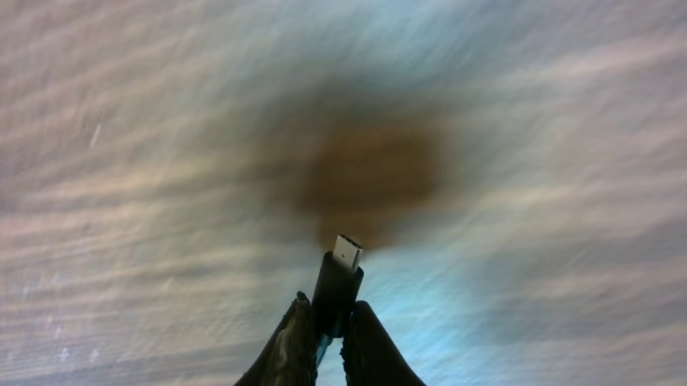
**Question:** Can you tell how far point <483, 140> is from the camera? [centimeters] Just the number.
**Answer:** 10.3

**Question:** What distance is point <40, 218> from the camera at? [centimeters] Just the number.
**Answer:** 12.3

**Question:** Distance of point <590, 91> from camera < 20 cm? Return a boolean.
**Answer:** true

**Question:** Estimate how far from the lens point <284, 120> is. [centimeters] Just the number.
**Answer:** 10.7

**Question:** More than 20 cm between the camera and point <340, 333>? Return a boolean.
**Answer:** false

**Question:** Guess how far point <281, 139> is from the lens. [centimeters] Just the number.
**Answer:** 10.8

